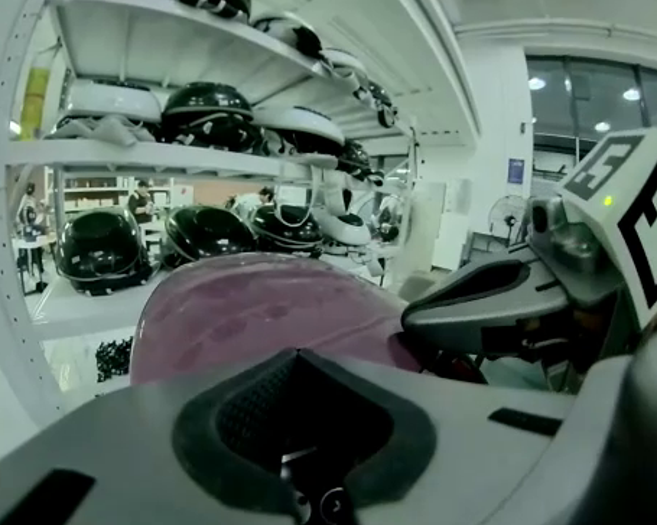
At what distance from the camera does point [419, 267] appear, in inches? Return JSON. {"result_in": 166.4}
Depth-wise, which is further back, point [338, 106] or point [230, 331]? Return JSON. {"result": "point [338, 106]"}
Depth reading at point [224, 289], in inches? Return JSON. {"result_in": 6.4}
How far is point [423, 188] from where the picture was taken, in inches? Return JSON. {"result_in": 158.3}
